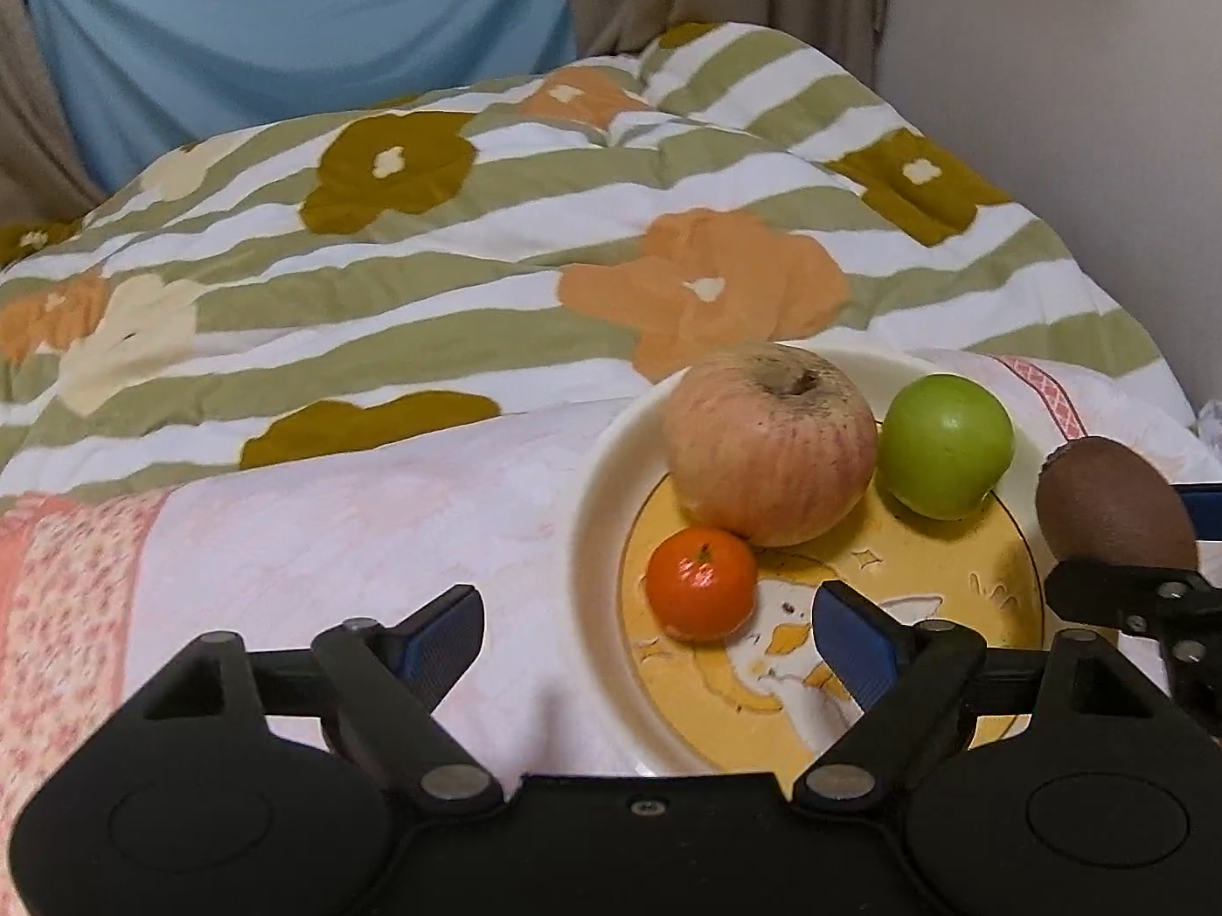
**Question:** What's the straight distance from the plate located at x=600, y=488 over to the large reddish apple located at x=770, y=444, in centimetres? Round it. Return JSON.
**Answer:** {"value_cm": 7}

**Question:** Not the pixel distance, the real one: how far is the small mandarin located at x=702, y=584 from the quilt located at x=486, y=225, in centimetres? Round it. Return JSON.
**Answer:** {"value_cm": 59}

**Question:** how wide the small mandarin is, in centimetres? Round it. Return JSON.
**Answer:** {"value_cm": 4}

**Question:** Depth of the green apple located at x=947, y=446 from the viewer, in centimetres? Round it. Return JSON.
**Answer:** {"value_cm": 21}

